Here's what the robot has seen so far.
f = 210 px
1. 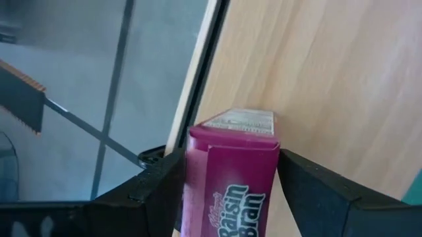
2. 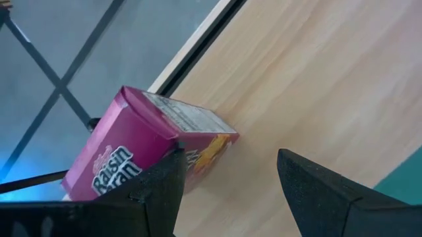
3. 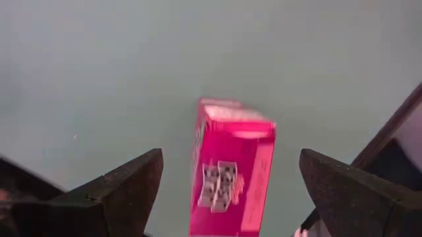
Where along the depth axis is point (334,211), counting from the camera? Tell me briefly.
About 8.1 cm.

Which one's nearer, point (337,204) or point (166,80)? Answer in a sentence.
Point (337,204) sits closer.

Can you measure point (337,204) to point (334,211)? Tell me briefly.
approx 0.4 cm

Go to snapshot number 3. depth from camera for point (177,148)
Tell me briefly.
24.9 cm.

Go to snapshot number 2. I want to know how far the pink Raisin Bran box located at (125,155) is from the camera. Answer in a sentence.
It's about 10.2 cm away.

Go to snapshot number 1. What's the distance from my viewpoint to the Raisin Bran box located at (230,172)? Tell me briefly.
Around 9.0 cm.

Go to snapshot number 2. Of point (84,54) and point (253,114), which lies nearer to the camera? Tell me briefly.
Point (253,114), it seems.

